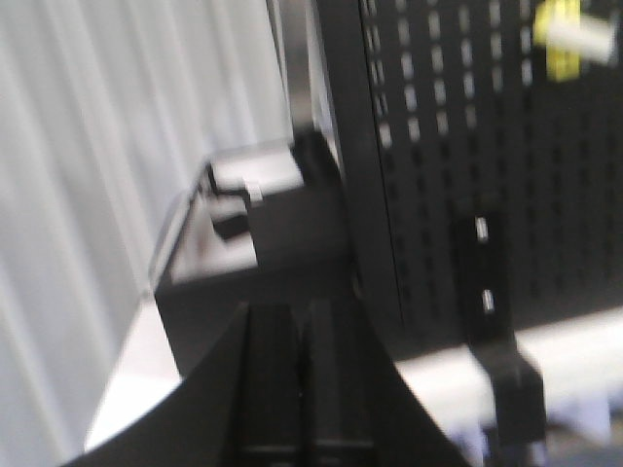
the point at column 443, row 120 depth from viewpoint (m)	0.259
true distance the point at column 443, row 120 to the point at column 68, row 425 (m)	1.179
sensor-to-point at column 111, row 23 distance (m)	0.880
